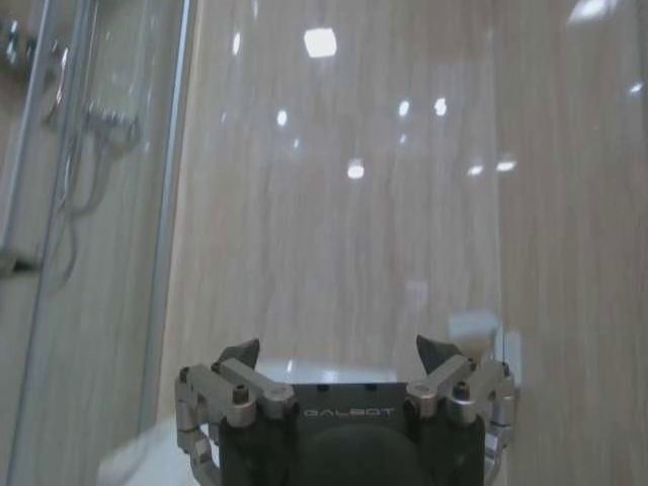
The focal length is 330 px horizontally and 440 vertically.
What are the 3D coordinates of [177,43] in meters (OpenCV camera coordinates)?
(-0.464, -0.471, 1.013)

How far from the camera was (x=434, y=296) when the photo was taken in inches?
32.97

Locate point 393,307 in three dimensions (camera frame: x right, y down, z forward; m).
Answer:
(0.170, 0.118, 0.853)

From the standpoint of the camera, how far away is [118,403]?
0.862 metres

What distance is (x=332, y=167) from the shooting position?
925 millimetres

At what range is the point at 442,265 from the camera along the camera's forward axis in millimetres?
842

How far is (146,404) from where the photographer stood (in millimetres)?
896

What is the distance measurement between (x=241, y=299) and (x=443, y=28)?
0.802 metres

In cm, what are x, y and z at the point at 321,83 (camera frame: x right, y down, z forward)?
(-1.9, -35.8, 96.5)

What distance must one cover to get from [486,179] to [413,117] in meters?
0.227

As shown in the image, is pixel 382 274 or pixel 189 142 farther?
pixel 189 142

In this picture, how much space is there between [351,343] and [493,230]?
418 mm

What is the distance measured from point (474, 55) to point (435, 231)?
0.382 meters

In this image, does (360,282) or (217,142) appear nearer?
(360,282)

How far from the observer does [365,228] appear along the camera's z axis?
89.0 cm

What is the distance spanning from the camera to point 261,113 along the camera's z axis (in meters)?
0.985

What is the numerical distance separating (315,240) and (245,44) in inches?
20.66

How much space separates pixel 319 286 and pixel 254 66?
21.54 inches

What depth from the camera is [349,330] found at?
0.863 metres

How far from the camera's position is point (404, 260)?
2.829 ft
